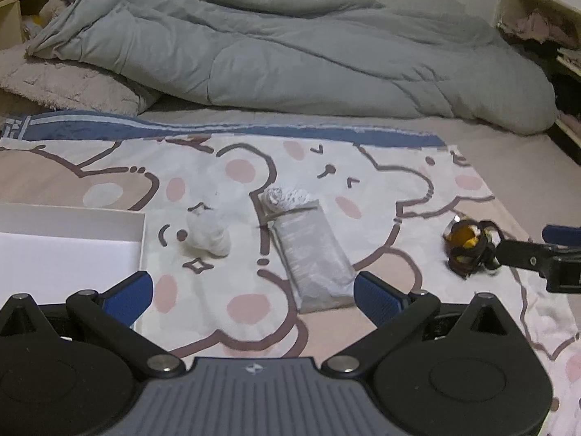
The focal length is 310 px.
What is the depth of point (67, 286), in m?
0.304
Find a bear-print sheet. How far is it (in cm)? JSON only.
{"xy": [389, 204], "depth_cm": 46.2}
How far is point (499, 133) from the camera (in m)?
0.762
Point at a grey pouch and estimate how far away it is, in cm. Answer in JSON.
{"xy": [320, 272], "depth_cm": 33.8}
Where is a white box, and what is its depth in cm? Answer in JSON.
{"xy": [43, 252], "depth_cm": 32.9}
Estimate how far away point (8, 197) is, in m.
0.370
